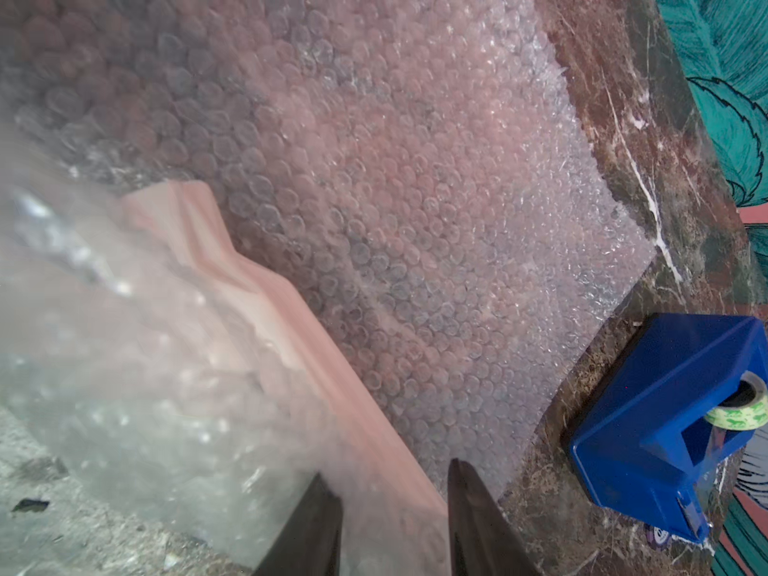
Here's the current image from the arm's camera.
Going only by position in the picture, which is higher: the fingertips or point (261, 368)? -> point (261, 368)
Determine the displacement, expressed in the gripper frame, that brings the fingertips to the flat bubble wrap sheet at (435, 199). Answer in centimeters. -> right: 2 cm / up: 5 cm / forward: 12 cm
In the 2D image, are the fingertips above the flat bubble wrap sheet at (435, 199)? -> no
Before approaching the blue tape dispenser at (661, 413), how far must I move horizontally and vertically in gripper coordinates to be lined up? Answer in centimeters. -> right: 17 cm / down: 7 cm
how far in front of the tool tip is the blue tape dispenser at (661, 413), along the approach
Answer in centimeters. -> 9 cm
